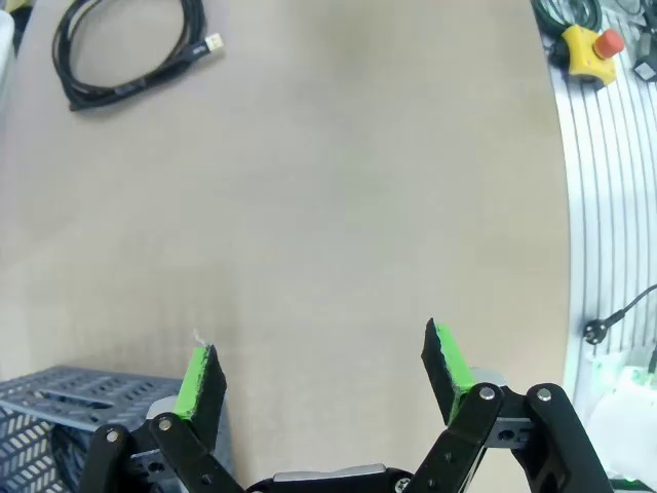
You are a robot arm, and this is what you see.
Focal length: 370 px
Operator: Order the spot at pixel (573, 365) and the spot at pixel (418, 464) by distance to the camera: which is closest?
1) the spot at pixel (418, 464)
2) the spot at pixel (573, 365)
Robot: 1
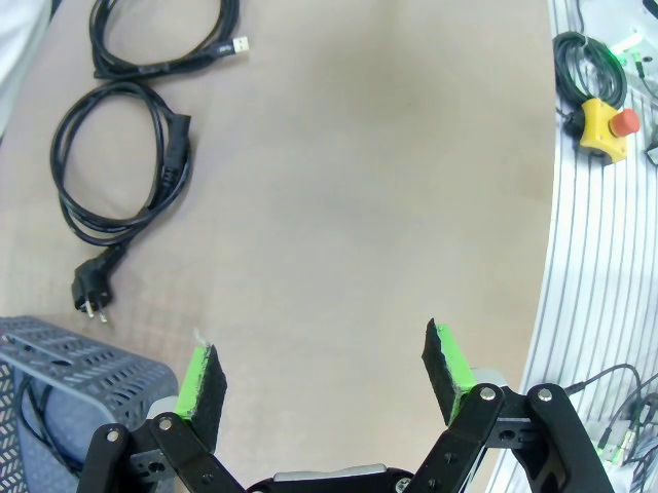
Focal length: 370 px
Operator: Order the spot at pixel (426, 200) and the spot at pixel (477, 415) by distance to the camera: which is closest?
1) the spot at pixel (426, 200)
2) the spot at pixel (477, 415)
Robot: 2
